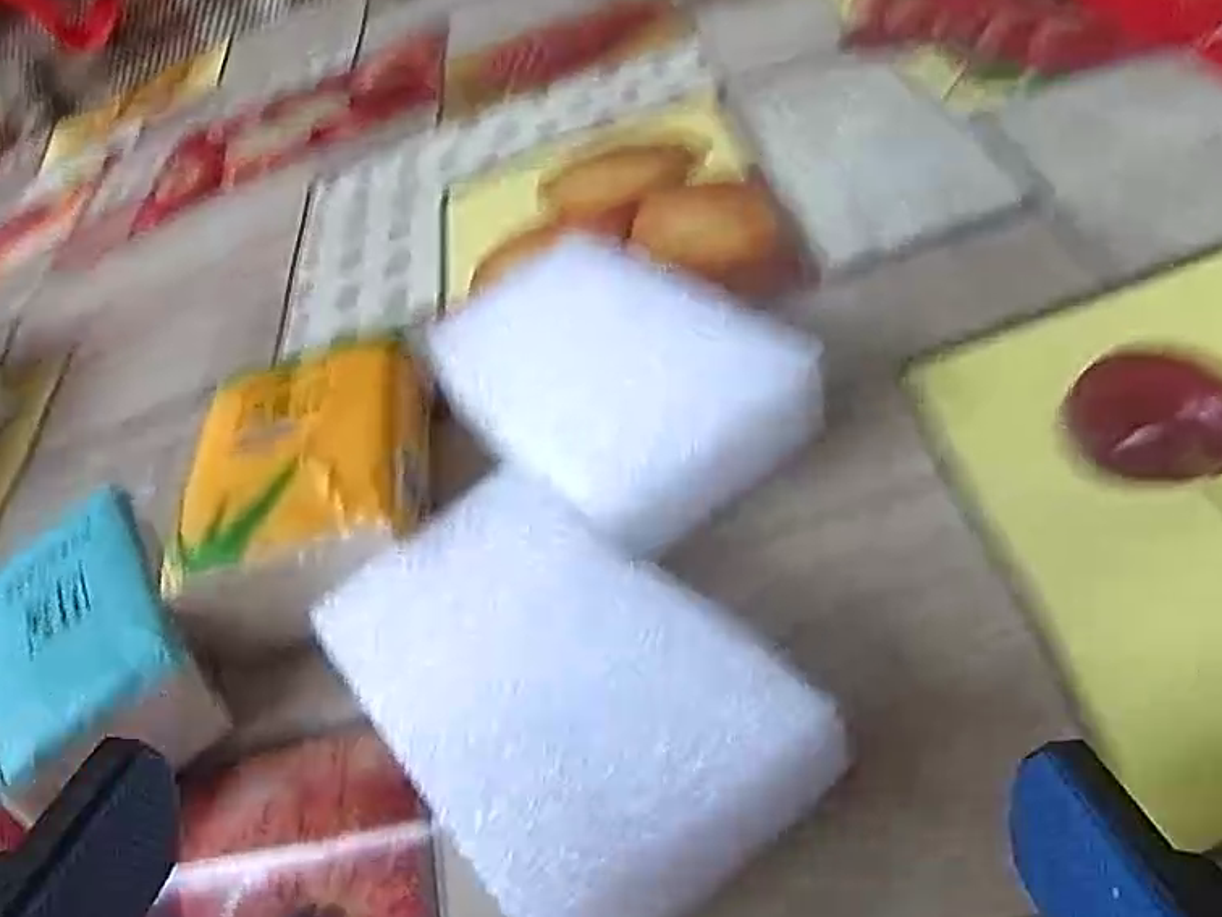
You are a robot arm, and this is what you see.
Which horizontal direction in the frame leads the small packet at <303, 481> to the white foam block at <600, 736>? Right
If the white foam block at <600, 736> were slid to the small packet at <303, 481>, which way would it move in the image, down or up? Up
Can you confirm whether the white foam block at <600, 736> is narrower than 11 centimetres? Yes
